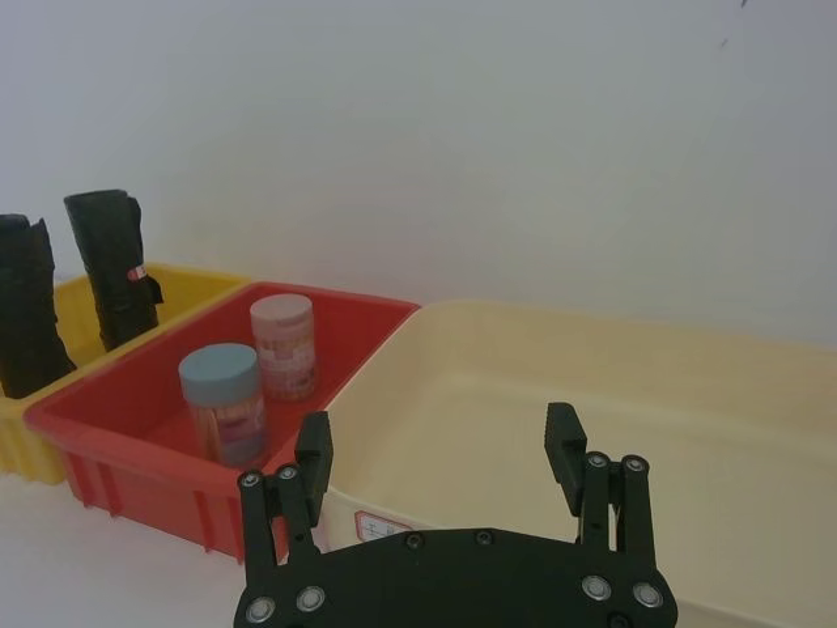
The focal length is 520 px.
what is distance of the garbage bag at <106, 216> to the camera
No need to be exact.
Roughly 43 cm.

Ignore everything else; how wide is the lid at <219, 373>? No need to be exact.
Roughly 5 cm.

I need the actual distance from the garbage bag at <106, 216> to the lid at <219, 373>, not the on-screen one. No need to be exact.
Roughly 21 cm.

